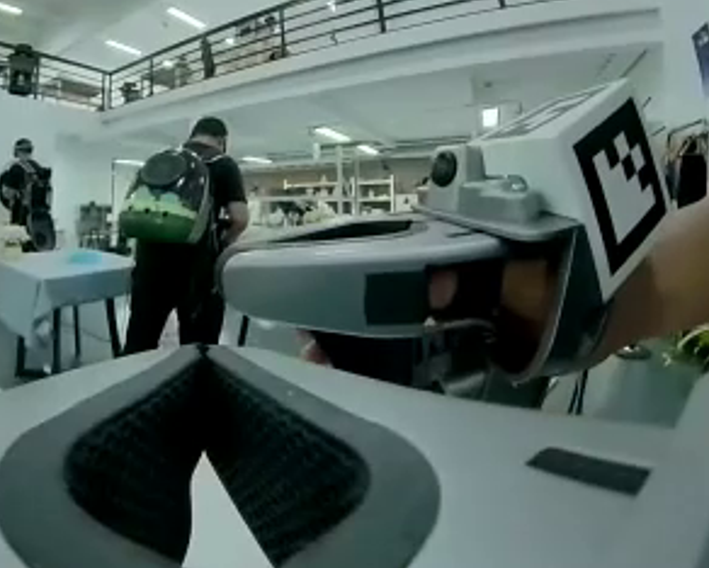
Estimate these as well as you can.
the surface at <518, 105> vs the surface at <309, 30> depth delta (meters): 1.2
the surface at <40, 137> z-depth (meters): 3.4
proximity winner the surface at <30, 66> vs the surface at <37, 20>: surface at <30, 66>
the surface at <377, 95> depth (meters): 4.7
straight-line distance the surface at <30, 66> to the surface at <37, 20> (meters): 3.8
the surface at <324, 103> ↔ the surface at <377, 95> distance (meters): 0.8
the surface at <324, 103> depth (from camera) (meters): 4.8
